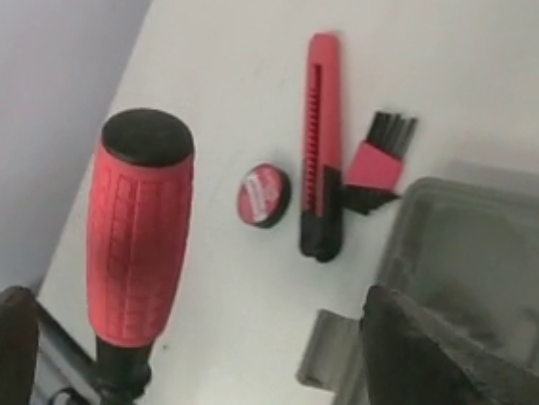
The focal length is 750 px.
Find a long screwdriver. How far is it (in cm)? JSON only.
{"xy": [139, 210], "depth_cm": 14.8}
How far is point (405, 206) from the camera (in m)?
0.393
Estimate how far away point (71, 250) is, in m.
0.726
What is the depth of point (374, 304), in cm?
14.1
